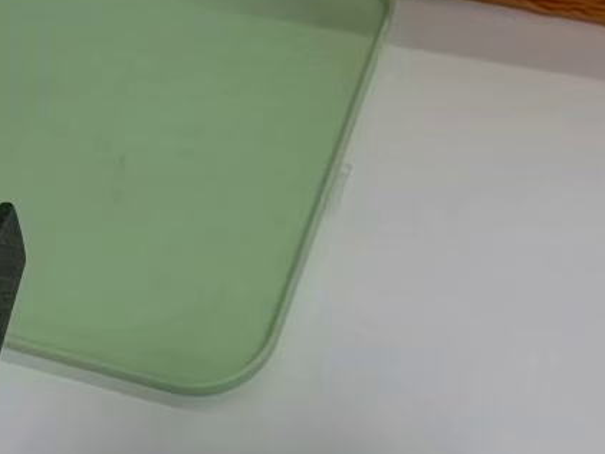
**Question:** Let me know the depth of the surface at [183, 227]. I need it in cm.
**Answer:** 43.8

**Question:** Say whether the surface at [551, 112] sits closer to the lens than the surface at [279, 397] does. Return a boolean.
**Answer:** False

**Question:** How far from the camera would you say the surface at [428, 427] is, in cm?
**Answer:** 37.7

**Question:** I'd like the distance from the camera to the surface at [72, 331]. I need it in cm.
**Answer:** 41.0

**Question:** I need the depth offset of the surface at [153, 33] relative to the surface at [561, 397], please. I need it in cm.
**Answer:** 13.1

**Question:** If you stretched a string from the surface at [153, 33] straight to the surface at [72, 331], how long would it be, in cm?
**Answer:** 18.4

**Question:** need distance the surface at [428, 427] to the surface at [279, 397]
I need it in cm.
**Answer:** 6.3

